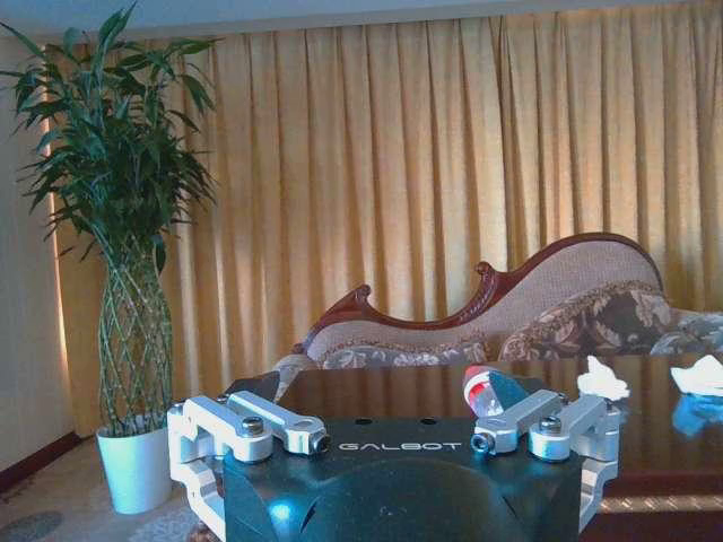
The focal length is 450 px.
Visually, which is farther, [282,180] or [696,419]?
[282,180]

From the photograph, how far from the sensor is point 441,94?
254.7 cm

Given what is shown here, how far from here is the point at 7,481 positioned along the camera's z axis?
2.17 m

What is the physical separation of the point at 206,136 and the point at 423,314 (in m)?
1.63

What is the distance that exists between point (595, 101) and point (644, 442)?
2592 mm

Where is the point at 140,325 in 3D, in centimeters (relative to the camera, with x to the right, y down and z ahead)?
(-99.3, 21.9, 196.7)

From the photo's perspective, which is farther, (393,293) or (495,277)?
(393,293)

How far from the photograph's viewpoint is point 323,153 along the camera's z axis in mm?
2577

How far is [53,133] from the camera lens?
66.89 inches

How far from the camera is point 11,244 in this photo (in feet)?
7.48

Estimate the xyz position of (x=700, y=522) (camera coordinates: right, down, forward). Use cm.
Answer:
(34.1, 24.9, 44.8)

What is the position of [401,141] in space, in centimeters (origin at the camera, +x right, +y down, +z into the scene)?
(21.7, -77.8, 256.2)

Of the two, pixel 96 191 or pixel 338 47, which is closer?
pixel 96 191

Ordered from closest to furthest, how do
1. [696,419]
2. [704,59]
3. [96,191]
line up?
[696,419], [96,191], [704,59]

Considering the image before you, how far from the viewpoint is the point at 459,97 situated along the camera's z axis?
2.55m

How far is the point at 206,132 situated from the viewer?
2.58 meters

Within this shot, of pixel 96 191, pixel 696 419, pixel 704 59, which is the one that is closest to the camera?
pixel 696 419

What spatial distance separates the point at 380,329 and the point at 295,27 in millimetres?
1803

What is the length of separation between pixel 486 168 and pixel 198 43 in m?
1.61

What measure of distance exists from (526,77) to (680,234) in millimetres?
1284

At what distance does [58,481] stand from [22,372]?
0.59 meters

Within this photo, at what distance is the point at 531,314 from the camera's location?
1958mm

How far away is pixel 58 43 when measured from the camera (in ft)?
7.93
